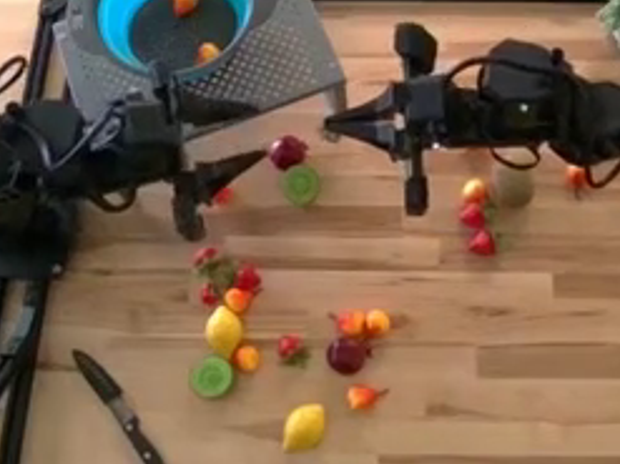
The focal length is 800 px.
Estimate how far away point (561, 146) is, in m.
0.74
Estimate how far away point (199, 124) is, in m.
0.82
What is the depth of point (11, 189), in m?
0.74
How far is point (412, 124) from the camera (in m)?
0.78
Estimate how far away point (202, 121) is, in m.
0.82
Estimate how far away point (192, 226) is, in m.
0.73
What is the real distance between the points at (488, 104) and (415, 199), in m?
0.12
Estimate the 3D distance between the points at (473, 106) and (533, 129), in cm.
6.1
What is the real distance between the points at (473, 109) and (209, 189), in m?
0.27
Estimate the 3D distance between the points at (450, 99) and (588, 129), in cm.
13.9
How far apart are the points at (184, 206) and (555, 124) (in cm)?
35.0
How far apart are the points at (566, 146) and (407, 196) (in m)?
0.15
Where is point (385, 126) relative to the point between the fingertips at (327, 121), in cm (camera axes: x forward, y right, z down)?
-2.2, 5.6, 0.5
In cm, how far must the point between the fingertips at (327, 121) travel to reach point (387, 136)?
6.6
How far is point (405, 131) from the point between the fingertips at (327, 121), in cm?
7.8
